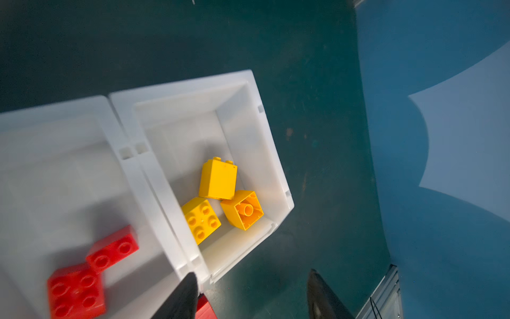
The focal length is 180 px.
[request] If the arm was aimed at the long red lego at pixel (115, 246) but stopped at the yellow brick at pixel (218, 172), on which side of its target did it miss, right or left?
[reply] right
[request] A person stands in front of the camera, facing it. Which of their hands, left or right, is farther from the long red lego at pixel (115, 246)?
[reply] left
